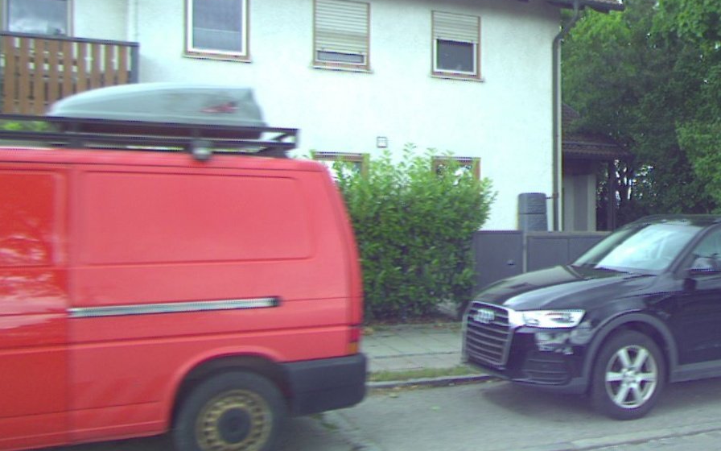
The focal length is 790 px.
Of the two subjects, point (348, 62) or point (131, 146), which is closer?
point (131, 146)

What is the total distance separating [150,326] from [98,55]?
30.6 feet

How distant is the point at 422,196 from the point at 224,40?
5.83 m

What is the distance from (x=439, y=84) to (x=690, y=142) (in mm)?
6040

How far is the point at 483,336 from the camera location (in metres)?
6.32

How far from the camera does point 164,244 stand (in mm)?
4900

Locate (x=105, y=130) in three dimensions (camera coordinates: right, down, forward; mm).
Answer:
(-1525, -564, 5288)

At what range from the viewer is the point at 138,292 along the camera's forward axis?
4808 millimetres

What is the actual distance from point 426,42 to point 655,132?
21.5ft

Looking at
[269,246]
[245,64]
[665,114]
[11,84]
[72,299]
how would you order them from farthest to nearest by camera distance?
1. [665,114]
2. [245,64]
3. [11,84]
4. [269,246]
5. [72,299]

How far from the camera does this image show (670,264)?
621 cm

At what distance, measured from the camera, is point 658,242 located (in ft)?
25.7

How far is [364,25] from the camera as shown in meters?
15.2

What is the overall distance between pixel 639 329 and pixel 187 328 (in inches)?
135

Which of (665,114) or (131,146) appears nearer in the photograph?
(131,146)

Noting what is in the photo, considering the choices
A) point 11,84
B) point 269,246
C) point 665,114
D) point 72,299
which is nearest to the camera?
point 72,299

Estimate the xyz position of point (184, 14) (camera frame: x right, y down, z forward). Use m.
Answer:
(-2.93, -3.50, 14.47)

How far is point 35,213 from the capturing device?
4755 millimetres

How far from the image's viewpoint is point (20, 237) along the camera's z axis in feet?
15.4

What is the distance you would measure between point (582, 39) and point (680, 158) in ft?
22.5

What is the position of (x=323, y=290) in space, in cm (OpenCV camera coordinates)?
(-21, 39, 513)

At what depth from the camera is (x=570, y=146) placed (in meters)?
19.8

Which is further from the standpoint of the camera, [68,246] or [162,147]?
[162,147]
